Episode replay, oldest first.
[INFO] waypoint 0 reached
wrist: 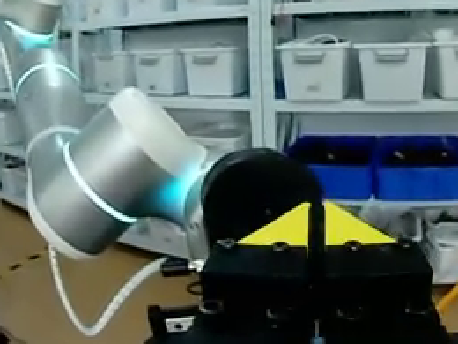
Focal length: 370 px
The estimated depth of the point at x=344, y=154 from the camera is 6.3 ft.
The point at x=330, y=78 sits 4.6 ft from the camera.
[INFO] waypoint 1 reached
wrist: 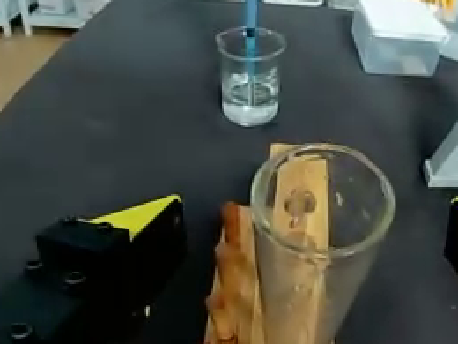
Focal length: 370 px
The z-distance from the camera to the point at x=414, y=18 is 1.4 ft.
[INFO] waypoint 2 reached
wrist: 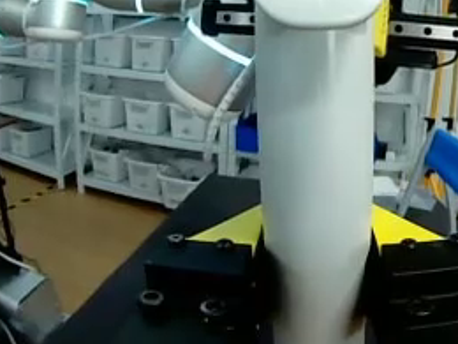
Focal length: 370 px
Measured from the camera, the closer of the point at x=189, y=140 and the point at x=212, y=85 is the point at x=212, y=85.
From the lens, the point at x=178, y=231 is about 2.6 ft away.
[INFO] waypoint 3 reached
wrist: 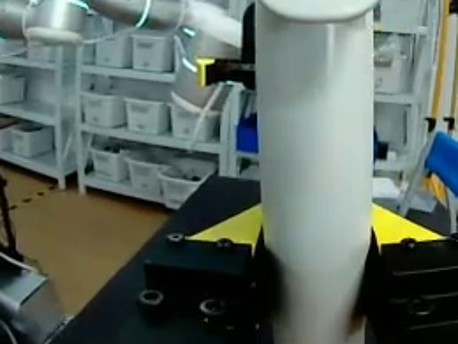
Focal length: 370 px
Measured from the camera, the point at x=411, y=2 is 5.9 ft away.
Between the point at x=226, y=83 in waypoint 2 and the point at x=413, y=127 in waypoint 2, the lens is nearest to the point at x=226, y=83 in waypoint 2.
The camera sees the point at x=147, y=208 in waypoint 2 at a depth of 8.7 ft.
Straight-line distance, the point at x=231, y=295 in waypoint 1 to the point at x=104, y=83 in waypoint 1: 1.0 ft.
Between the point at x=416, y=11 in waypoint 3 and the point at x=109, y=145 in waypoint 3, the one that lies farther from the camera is the point at x=109, y=145 in waypoint 3.
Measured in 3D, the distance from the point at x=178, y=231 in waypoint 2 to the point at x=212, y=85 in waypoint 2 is 1.6 ft.
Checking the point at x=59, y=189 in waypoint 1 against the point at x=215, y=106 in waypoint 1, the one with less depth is the point at x=59, y=189 in waypoint 1.
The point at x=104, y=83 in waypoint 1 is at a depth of 1.4 ft.
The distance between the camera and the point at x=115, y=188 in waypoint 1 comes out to 1.1 ft.
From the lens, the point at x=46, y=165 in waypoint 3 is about 9.4 ft away.
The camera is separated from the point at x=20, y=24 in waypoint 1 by 7.5 ft.
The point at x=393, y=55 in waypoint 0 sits 4.0 ft from the camera.
